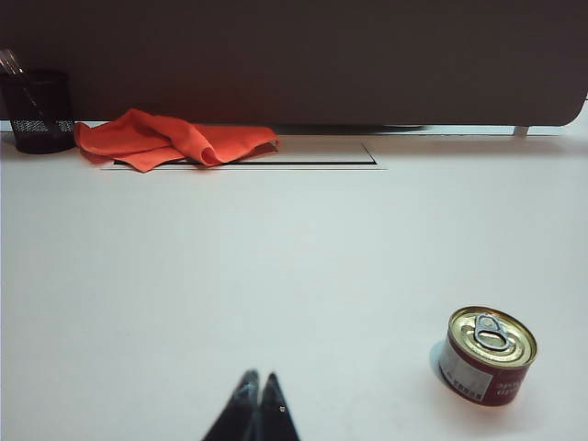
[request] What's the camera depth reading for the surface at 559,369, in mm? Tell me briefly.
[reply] 300 mm from the camera.
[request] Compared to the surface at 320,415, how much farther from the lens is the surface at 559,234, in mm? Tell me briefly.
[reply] Estimated 211 mm.
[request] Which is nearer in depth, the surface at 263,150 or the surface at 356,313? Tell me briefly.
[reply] The surface at 356,313 is closer to the camera.
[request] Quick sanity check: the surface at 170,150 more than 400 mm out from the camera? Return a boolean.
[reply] true
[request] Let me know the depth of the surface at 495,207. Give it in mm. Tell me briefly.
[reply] 522 mm or so.
